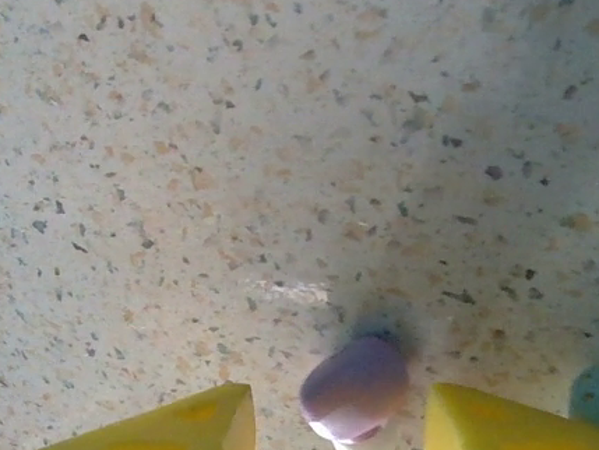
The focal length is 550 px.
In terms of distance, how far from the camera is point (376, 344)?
0.098m

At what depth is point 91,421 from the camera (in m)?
0.155

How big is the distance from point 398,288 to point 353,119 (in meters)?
0.030

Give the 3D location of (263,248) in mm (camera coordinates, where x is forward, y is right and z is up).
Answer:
(104, -7, -4)

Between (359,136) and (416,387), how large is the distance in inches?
1.91

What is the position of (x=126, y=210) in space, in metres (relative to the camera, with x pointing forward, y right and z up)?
(0.116, -0.036, 0.003)

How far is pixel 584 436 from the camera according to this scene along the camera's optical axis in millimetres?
69

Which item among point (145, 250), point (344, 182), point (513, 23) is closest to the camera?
point (513, 23)

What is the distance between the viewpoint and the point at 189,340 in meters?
0.124

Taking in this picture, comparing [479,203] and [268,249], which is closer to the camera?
[479,203]

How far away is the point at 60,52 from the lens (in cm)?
10.7

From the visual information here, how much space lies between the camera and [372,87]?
3.26 inches

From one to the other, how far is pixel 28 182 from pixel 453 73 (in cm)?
9.8

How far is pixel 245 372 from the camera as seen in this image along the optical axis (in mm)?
120

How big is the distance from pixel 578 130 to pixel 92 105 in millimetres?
88

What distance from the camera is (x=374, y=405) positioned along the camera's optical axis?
9.5cm

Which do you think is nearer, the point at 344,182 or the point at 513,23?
the point at 513,23

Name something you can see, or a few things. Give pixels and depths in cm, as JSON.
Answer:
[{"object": "purplish earbud", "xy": [356, 382], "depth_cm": 9.4}, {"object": "table", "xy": [162, 77], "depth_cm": 9.9}]
